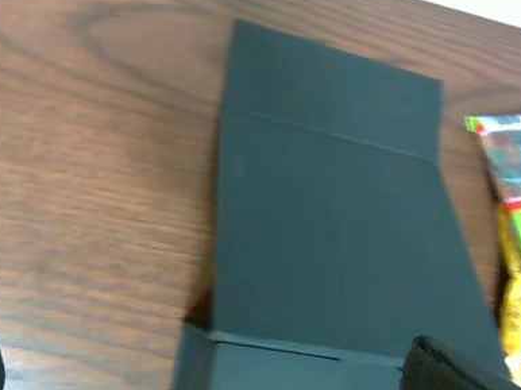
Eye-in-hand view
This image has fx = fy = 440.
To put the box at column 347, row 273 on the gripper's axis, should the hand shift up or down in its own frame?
down
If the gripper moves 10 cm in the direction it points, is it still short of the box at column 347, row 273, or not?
yep
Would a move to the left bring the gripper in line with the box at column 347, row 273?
nope
